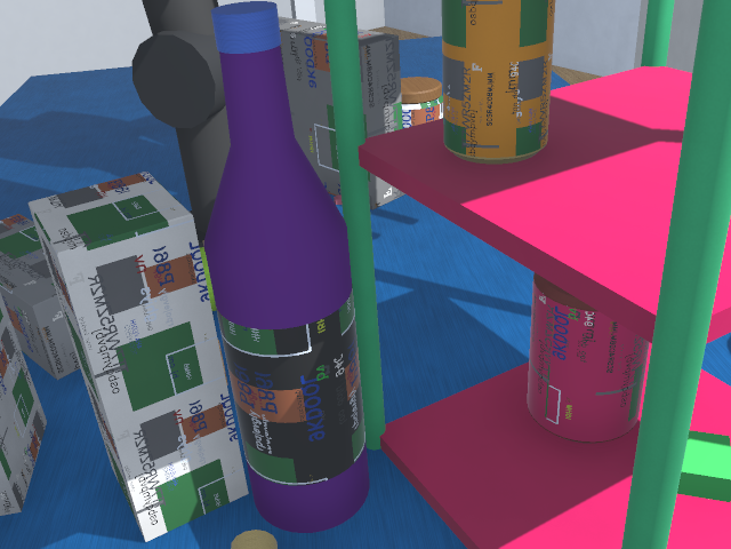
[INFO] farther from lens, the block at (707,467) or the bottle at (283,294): The block
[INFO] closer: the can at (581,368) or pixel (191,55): The can at (581,368)
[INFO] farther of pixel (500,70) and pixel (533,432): Pixel (533,432)
